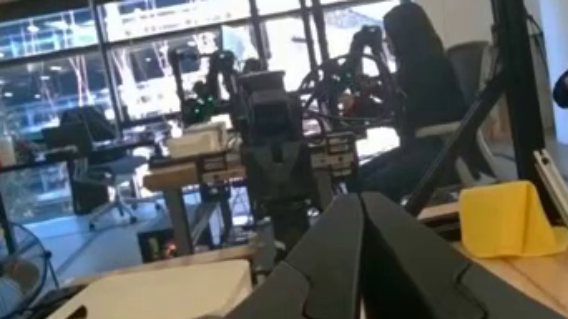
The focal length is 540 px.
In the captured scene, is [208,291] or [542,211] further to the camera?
[542,211]

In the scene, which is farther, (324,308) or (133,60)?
(133,60)

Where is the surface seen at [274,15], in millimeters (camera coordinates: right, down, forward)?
(-71, -1193, 4410)

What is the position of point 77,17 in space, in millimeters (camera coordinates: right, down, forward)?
(-1727, -1195, 4540)

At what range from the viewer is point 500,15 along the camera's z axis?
0.74m

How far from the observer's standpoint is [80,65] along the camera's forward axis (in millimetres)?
4579

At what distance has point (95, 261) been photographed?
365.9cm

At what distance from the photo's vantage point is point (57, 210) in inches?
173.21

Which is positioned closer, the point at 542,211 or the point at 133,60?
the point at 542,211

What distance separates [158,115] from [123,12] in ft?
2.98

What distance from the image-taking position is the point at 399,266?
0.08 meters

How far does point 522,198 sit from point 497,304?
2.249ft

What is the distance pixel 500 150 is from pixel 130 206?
12.926 ft

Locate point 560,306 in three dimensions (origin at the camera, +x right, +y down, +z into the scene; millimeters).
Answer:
(282, 149, 539)

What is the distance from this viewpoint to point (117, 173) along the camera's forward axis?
438.8 cm

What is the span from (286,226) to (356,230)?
0.68m

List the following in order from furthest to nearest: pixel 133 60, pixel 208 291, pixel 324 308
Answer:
pixel 133 60 > pixel 208 291 > pixel 324 308

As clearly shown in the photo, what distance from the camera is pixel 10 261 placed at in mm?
3211

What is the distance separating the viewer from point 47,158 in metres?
4.13

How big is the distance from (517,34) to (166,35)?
4.10 meters

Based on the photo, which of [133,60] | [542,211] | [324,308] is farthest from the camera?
[133,60]

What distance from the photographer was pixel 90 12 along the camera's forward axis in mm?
4523

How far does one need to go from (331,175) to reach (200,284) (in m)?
0.20
